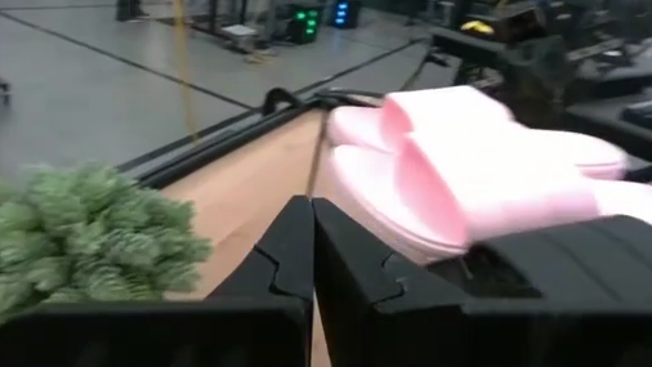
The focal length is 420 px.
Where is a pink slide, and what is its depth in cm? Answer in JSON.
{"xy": [455, 110], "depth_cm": 29.6}
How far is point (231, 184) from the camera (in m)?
0.54
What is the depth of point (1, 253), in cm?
22.4
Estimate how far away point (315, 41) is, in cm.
508.9
